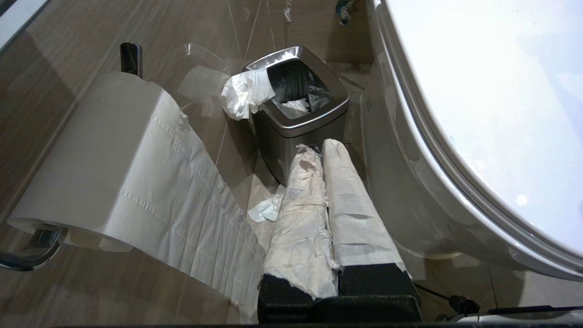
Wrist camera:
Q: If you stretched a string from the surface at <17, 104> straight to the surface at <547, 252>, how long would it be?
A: 48.7 centimeters
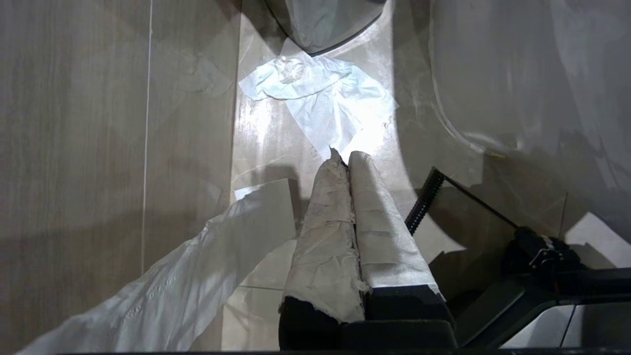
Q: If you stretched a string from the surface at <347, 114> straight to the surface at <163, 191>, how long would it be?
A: 34.2 centimeters
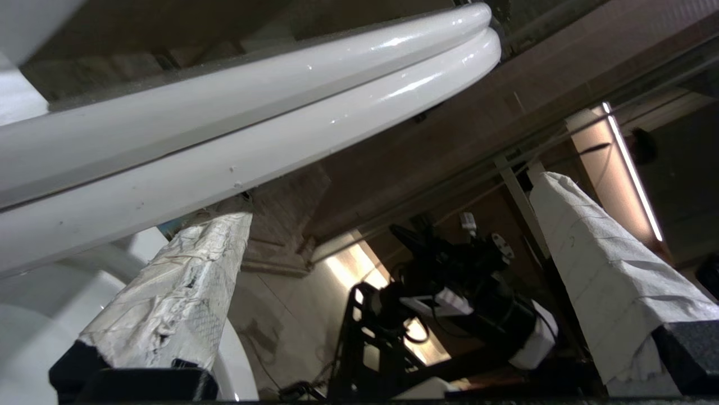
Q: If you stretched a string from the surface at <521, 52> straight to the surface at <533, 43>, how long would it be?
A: 5.7 centimeters
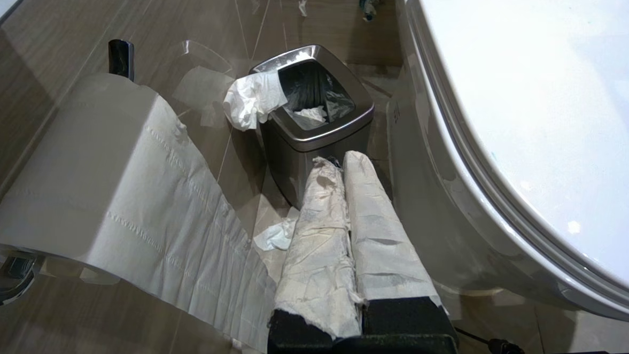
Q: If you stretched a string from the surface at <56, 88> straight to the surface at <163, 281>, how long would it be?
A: 15.9 centimeters
